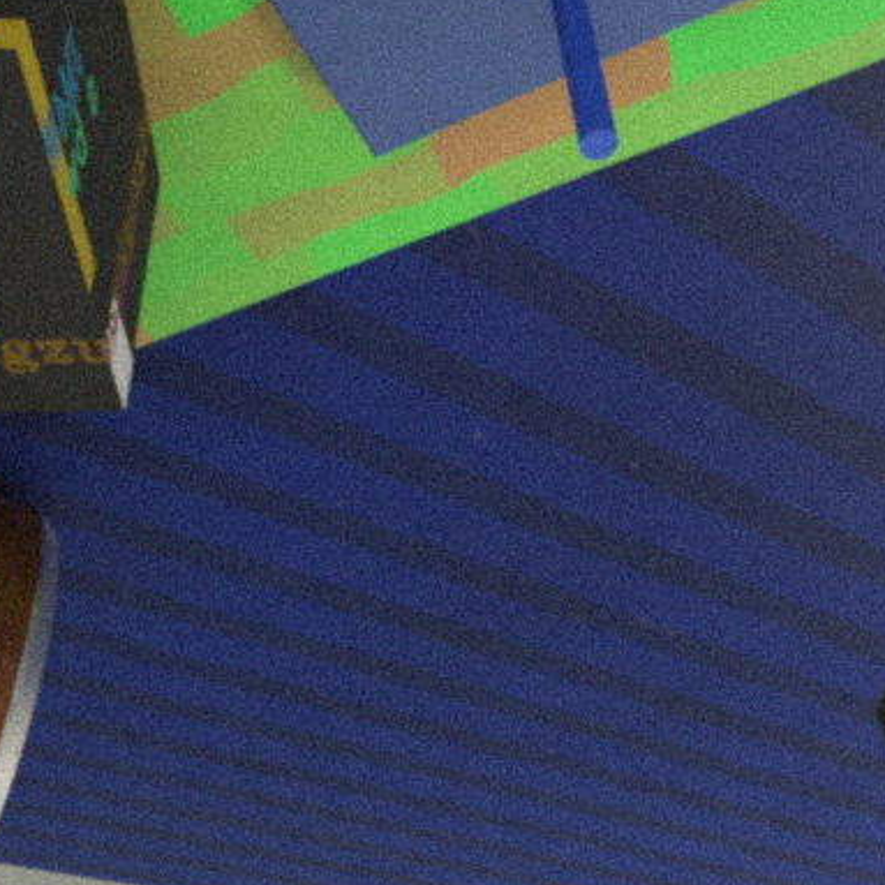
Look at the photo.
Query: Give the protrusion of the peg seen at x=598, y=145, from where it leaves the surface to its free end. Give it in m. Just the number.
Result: 0.03
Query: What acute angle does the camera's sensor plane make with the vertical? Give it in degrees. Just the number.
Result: 36
